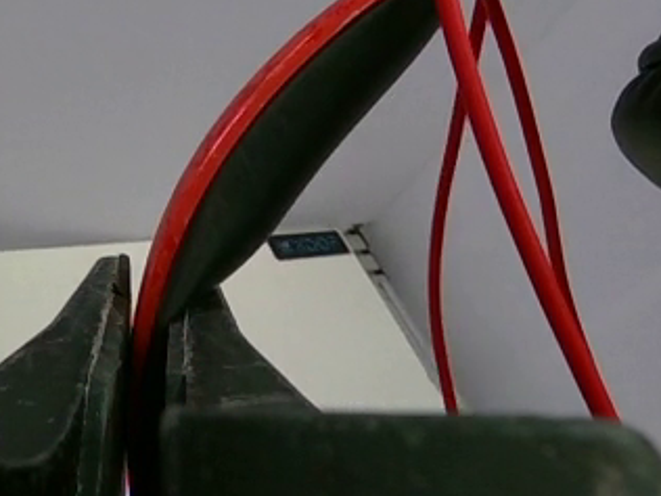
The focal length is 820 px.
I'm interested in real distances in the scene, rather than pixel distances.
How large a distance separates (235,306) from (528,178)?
1.059 ft

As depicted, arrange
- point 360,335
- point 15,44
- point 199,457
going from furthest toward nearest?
point 360,335 > point 15,44 > point 199,457

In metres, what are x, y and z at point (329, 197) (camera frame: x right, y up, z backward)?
(-0.003, 0.055, -0.906)

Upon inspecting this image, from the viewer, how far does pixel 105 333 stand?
0.103m

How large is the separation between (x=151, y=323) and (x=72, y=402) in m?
0.034

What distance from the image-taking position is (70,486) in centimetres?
6.6

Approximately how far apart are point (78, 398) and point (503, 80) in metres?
0.817

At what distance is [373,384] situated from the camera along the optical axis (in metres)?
0.830

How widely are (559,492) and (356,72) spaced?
0.094m

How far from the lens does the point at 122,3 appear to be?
532 mm

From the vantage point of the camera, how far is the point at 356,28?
120 mm

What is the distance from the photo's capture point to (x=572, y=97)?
829 millimetres

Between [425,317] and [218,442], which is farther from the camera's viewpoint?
[425,317]

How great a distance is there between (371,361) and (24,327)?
36.3cm

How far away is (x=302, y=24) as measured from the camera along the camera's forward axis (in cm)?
64.4

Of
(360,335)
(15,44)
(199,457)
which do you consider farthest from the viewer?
(360,335)

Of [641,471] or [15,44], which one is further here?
[15,44]

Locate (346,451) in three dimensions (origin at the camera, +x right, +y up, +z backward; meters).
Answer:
(0.001, -0.008, -0.035)

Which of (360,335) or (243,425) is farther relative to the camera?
(360,335)

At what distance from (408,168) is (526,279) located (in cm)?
17.2

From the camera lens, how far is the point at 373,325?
2.905 feet

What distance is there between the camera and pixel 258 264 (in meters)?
0.843

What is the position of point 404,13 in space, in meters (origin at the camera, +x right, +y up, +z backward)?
(0.011, 0.035, -0.122)
